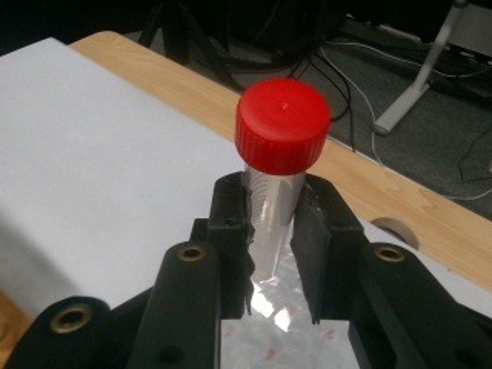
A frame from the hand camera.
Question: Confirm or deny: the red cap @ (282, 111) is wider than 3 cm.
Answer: Nope

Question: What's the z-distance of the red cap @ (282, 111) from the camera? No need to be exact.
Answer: 6 cm

